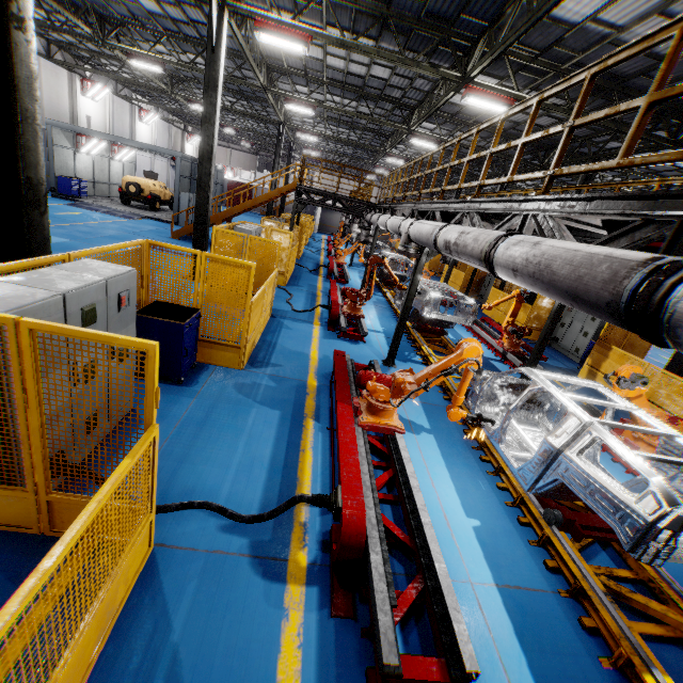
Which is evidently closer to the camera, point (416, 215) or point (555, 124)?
point (416, 215)

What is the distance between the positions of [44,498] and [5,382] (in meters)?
1.16

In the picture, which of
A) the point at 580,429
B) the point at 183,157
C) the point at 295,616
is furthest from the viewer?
the point at 183,157

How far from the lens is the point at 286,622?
3107 millimetres

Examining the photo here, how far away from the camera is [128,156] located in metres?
28.2

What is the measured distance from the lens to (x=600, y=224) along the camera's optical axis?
423cm

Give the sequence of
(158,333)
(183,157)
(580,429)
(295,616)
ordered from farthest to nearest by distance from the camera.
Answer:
1. (183,157)
2. (158,333)
3. (580,429)
4. (295,616)

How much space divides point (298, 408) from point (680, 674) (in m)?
5.56

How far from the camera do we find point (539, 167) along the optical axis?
736 inches

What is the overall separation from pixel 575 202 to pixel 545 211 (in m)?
0.38

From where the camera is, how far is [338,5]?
34.3 feet

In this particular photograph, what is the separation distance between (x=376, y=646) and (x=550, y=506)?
324cm

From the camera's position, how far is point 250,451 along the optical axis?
5004 millimetres

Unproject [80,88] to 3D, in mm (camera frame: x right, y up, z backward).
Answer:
(-19197, 18647, -25125)

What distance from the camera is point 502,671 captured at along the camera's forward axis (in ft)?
10.3

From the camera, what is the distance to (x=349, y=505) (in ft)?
12.2

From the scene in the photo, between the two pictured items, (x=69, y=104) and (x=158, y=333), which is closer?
(x=158, y=333)

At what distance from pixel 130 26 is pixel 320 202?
11.6m

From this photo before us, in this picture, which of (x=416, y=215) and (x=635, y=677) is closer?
(x=635, y=677)

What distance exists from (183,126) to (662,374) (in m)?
51.9

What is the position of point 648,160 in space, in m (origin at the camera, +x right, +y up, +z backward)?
(2.48, 1.46, -2.76)

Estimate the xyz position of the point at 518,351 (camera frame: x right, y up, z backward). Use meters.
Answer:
(6.08, -0.35, -11.76)

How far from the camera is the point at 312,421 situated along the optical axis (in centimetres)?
606
